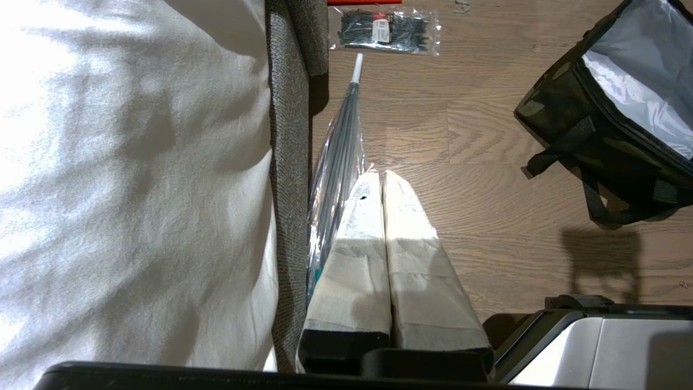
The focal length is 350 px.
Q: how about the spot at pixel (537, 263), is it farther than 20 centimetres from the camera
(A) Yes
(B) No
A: (A) Yes
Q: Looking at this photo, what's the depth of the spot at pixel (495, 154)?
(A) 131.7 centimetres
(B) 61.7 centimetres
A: (B) 61.7 centimetres
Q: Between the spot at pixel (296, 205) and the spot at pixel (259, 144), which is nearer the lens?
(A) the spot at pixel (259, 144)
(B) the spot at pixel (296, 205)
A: (A) the spot at pixel (259, 144)
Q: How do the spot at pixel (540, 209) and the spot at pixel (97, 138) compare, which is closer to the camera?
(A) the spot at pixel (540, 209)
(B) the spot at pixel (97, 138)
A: (B) the spot at pixel (97, 138)
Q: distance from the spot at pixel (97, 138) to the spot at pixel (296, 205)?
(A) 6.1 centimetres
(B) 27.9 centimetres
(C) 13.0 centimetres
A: (B) 27.9 centimetres
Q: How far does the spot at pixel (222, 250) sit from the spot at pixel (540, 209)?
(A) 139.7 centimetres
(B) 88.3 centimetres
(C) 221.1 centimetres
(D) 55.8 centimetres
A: (D) 55.8 centimetres
